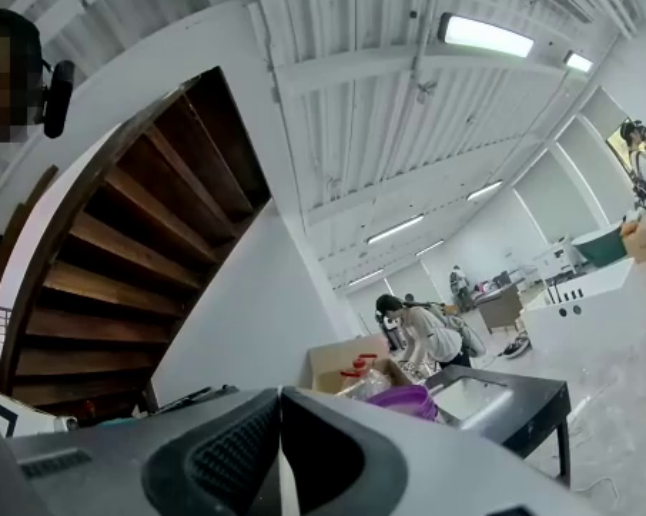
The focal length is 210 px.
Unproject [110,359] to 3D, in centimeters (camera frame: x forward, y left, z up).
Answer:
(96.9, 148.4, -69.8)

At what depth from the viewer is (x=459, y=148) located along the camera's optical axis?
2.969 m

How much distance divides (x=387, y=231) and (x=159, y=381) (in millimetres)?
3917

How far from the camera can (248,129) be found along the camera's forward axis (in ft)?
3.795

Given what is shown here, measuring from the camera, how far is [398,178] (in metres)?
2.912

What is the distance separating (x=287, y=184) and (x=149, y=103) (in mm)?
1176

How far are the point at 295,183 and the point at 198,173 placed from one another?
2.641 feet

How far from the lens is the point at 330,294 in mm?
2282

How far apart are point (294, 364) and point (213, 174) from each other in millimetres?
1524

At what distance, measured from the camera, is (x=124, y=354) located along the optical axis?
3.670 feet

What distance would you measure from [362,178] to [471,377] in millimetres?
2297

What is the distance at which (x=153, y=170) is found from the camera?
889 mm

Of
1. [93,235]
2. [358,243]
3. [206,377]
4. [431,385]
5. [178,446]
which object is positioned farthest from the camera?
[358,243]

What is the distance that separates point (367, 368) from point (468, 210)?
17.391 feet

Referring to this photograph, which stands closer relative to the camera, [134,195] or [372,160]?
[134,195]

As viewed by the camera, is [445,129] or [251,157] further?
[445,129]

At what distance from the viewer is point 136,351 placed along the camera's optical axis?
1.244 meters

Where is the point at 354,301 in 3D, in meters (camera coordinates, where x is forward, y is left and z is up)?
(5.629, -0.836, -1.122)

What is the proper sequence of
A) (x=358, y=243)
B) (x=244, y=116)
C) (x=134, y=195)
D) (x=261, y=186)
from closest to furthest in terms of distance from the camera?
(x=134, y=195) < (x=244, y=116) < (x=261, y=186) < (x=358, y=243)

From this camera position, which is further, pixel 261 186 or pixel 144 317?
pixel 261 186

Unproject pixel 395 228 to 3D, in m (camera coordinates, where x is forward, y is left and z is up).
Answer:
(3.904, -1.301, 0.530)

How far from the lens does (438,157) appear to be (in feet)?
9.688

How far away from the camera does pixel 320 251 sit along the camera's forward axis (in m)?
3.971
